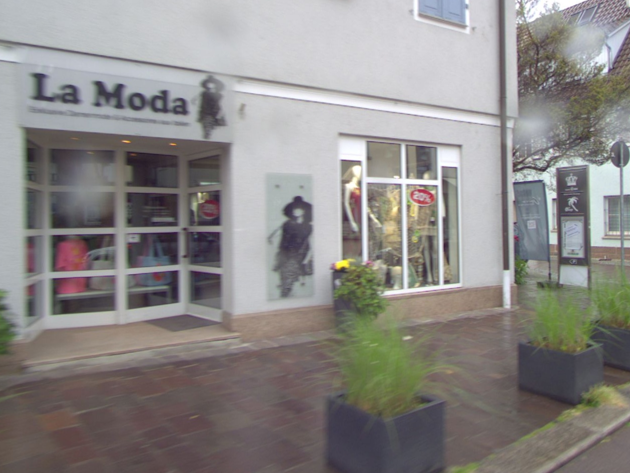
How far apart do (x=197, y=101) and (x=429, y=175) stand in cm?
396

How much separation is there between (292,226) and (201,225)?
165 cm

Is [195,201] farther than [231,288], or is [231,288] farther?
[195,201]

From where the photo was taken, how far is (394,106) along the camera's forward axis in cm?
693

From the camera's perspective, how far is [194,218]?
6.91 meters

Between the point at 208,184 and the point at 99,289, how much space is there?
6.52 ft

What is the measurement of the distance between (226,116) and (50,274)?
2.86m

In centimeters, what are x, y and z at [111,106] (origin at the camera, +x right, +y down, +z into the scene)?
(-211, -130, 516)

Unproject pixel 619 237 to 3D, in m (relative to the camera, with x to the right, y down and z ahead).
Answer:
(11.21, 0.04, 17.93)

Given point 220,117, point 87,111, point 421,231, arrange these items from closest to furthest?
point 87,111
point 220,117
point 421,231

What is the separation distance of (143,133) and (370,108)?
10.0 ft

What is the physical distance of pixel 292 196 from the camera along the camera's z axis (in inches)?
243

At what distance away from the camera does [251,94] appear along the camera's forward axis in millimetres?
5890

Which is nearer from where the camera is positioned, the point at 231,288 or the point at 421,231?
the point at 231,288

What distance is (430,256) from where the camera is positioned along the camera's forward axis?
26.9 ft

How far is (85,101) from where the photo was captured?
5.02 meters

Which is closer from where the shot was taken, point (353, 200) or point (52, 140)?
point (52, 140)

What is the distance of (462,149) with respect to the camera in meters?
7.74

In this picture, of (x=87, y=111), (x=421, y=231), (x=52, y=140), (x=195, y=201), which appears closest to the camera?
(x=87, y=111)

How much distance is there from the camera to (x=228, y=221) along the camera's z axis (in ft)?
19.8

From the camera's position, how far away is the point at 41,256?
20.1 ft

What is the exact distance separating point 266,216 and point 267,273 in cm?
67

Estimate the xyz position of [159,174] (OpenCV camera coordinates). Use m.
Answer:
(-4.20, -1.62, 13.53)
